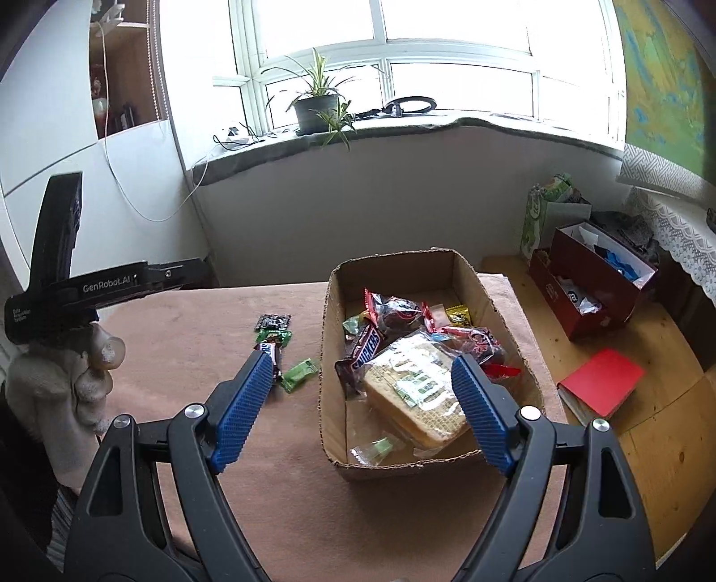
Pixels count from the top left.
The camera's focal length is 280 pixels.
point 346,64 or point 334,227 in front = point 334,227
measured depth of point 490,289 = 14.6 inches
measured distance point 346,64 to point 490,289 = 54.7 inches
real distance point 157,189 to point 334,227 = 22.9 inches
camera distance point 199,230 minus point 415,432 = 26.0 inches
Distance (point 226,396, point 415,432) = 6.6 inches
